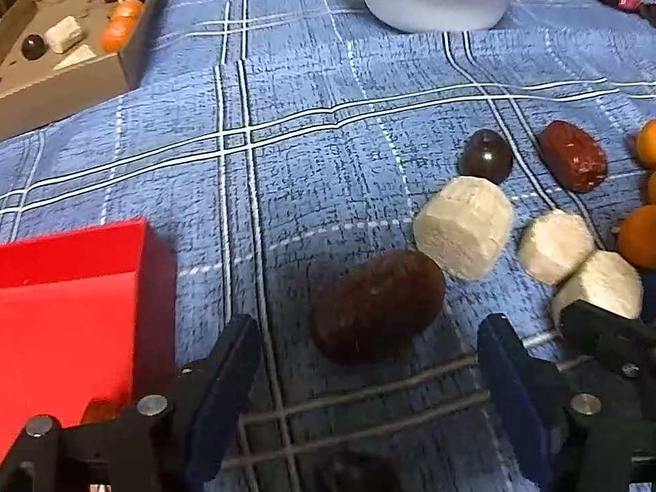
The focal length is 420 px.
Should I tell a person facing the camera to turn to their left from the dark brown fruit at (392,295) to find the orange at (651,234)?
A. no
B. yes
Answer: B
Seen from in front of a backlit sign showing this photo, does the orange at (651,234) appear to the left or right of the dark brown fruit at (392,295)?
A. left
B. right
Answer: B
